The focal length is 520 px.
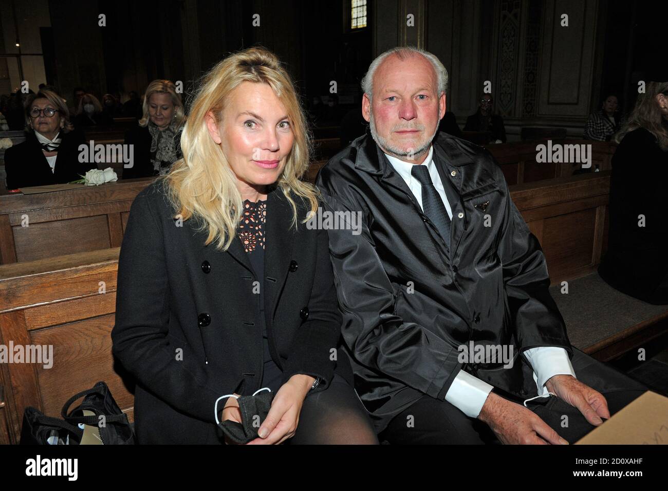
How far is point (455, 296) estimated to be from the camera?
1790mm

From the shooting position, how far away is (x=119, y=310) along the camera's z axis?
1.51m

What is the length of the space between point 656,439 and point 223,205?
1268 millimetres

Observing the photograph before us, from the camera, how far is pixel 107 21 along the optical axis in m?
18.0

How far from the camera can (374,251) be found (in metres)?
1.79

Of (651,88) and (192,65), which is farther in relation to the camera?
(192,65)

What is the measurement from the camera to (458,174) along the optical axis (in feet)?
6.46

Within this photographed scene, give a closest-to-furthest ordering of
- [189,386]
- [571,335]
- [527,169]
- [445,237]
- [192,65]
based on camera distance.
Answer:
[189,386], [445,237], [571,335], [527,169], [192,65]

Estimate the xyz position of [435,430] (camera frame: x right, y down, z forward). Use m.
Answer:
(0.31, 0.56, 1.58)

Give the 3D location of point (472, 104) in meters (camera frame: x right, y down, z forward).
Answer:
(2.68, -2.73, 10.09)

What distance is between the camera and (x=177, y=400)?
149 centimetres

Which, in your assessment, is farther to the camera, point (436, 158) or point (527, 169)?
point (527, 169)

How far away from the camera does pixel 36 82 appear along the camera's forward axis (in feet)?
48.8

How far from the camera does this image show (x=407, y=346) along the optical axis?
1.68 meters

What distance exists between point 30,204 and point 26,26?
14.2 metres

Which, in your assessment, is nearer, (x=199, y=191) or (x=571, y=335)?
(x=199, y=191)

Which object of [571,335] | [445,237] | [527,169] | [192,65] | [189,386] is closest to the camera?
[189,386]

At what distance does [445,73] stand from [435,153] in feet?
1.04

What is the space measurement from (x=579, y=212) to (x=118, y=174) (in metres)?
4.50

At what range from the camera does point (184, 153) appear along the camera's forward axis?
168 cm

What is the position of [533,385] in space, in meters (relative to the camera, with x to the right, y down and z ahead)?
(0.71, 0.50, 1.87)

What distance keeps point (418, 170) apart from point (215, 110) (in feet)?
2.47

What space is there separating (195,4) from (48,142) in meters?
10.2
